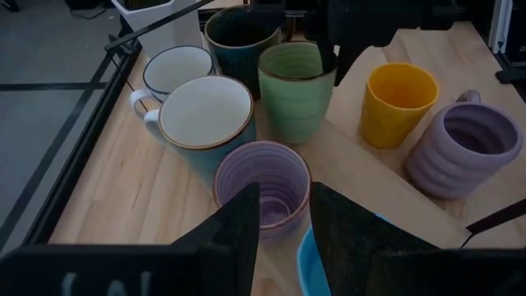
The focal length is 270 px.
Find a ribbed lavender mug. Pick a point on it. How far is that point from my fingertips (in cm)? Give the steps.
Where the fingertips would meet: at (289, 197), depth: about 11.0 cm
Ribbed lavender mug: at (265, 182), depth: about 29.2 cm
Forward = object depth - fingertip depth = 29.2 - 11.0 = 18.2 cm
Right of the fingertips: about -1.0 cm
Down from the fingertips: about 1.6 cm
Straight-line distance = sqrt(forward^2 + right^2 + down^2) = sqrt(18.2^2 + (-1.0)^2 + 1.6^2) = 18.3 cm
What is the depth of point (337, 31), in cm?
20.3
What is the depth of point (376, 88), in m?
0.379
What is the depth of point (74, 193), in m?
0.399
